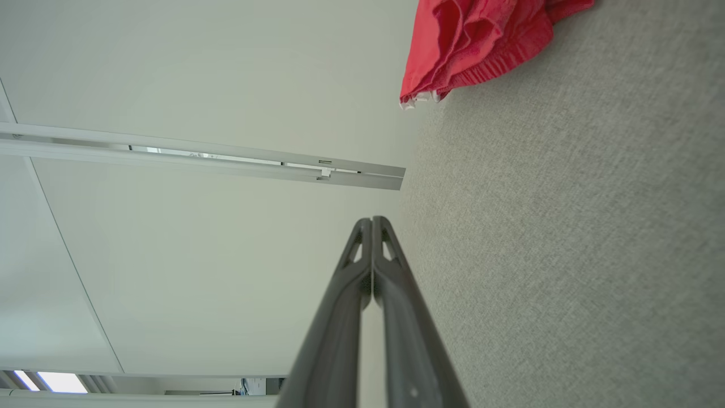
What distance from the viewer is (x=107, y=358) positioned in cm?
101.3

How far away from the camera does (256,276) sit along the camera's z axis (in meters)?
0.921

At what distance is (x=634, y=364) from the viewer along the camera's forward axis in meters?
0.112

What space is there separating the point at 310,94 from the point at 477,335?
0.632 m

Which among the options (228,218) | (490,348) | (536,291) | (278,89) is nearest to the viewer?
(536,291)

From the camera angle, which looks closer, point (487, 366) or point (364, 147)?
point (487, 366)

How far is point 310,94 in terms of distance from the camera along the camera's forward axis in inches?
26.76

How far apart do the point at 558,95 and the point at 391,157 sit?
62.5cm

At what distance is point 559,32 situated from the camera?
165 millimetres

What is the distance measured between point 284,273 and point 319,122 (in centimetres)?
51.9

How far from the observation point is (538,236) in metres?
0.166

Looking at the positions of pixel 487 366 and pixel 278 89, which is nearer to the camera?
pixel 487 366

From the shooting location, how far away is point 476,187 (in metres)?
0.234

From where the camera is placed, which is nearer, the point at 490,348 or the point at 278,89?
the point at 490,348

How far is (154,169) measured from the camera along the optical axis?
0.703 meters

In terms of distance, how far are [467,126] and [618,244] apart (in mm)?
168

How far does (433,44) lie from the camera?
182 millimetres

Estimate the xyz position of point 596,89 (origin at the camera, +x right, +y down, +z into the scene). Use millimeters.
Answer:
(123, -59, 139)

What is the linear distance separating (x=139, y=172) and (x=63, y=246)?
1.190 feet

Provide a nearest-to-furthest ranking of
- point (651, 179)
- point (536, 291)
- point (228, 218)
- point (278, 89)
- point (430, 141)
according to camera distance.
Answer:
point (651, 179) < point (536, 291) < point (430, 141) < point (278, 89) < point (228, 218)

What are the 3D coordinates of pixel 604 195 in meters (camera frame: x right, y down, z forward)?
(0.119, -0.004, 0.131)

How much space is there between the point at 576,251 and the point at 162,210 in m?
0.903

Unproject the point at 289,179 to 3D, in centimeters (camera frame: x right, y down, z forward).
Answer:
(-19.7, -6.4, 77.1)
